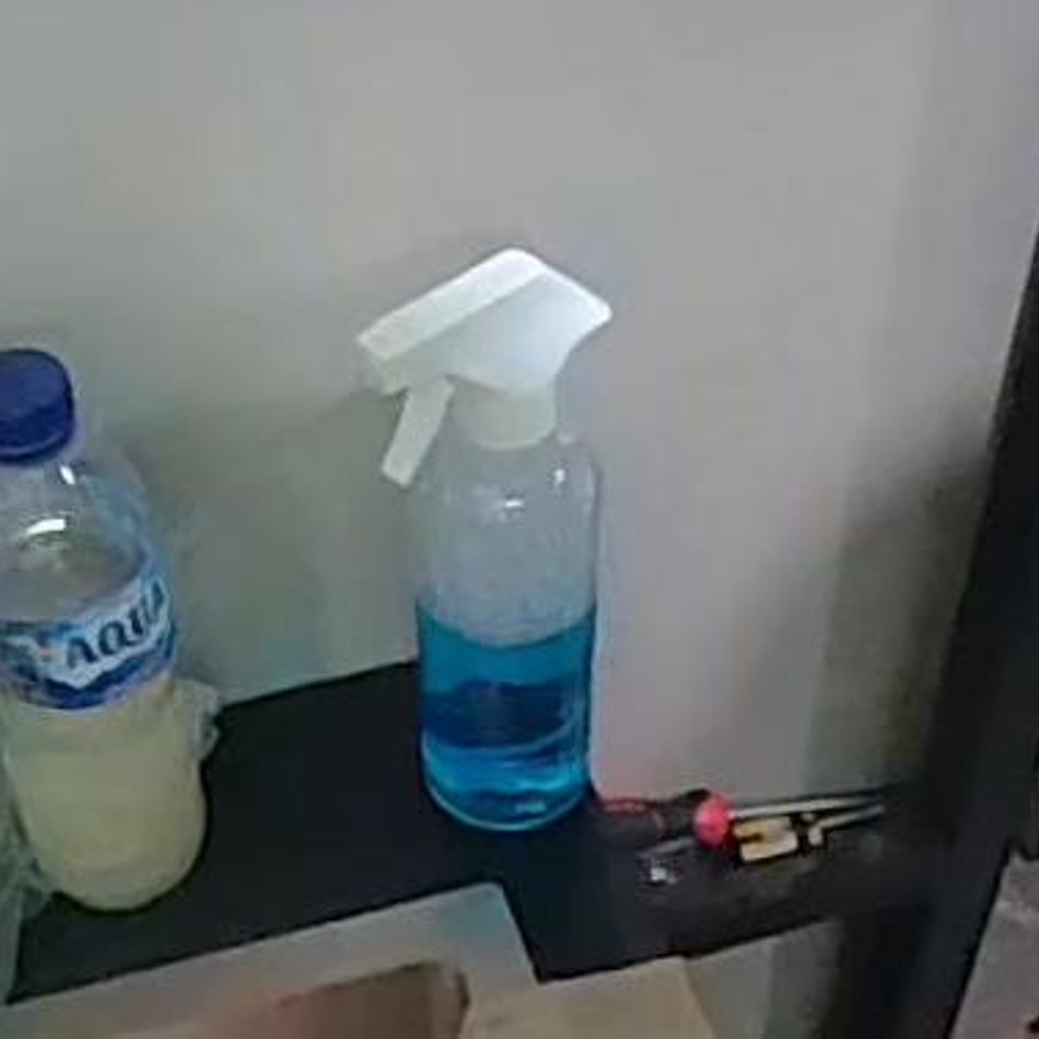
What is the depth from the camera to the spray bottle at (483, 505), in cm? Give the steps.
Edge pixels: (506, 248), (483, 831)
True span parallel to the image plane ≈ 19.2 cm
Apparent span = √((506 − 483)² + (831 − 248)²) = 583 px
Focal length ≈ 1700 px
Depth = focal length × true span ÷ apparent span = 1700 × 19.2 ÷ 583 = 56.0 cm
